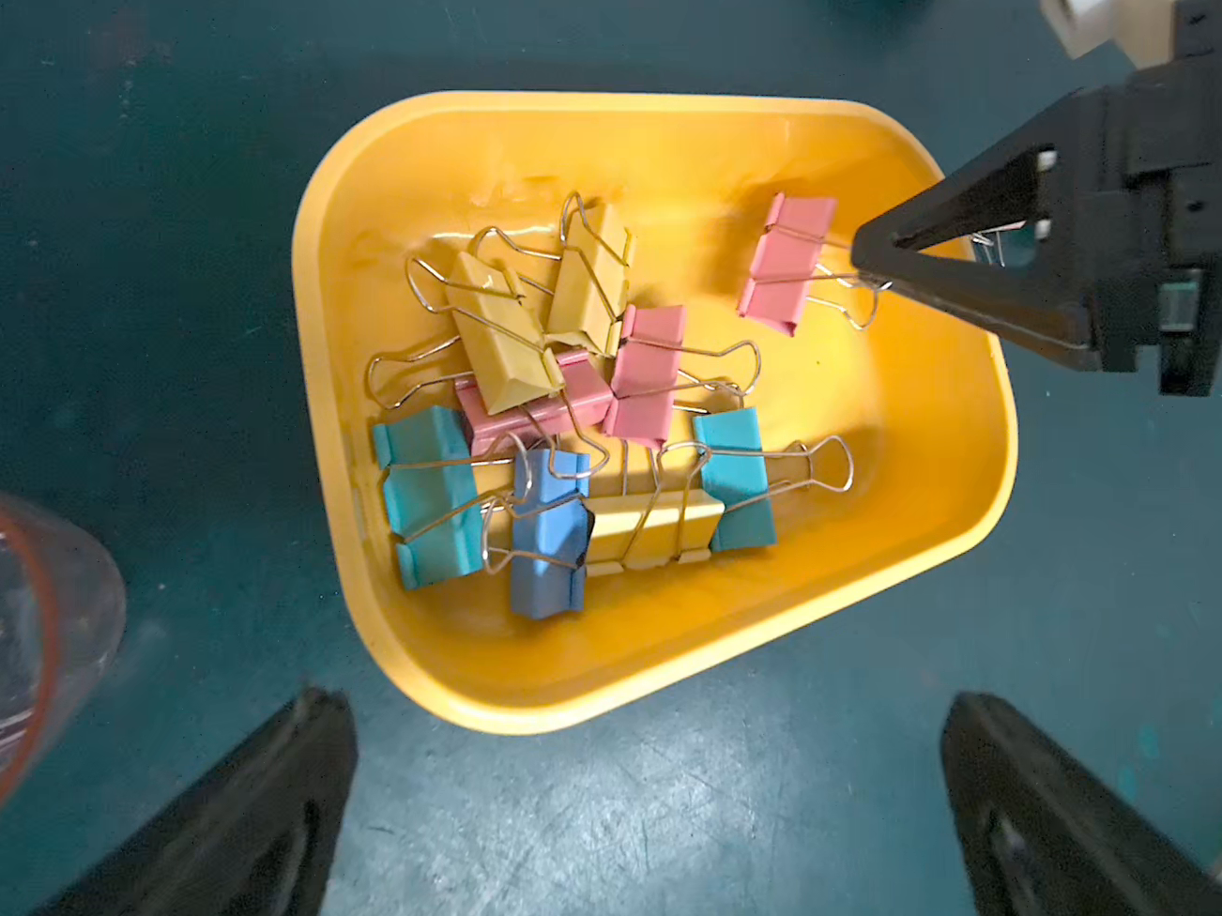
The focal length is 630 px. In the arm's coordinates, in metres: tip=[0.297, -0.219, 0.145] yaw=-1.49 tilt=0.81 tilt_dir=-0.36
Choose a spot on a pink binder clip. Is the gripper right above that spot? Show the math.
Pink binder clip: pixel (790, 256)
Where the gripper would land: (496, 632)
Gap right in the picture ≈ 0.111 m
Gap up in the picture ≈ 0.134 m
Picture right, in the arm's axes = (cos(yaw), sin(yaw)) = (cos(-1.49), sin(-1.49)) = (0.081, -0.997)
Picture up, in the arm's axes = (-sin(yaw), cos(yaw)) = (0.997, 0.081)
Move = gap right × picture right + gap up × picture up = 0.111 × (0.081, -0.997) + 0.134 × (0.997, 0.081) = (0.143, -0.100) m
Goal = tip + move = (0.297, -0.219) + (0.143, -0.100) = (0.440, -0.319) m
Distance to move = √(0.143² + (-0.100)²) = 0.174 m
Lined up (within 0.02 m)? 0.174 ≥ 0.02, so no
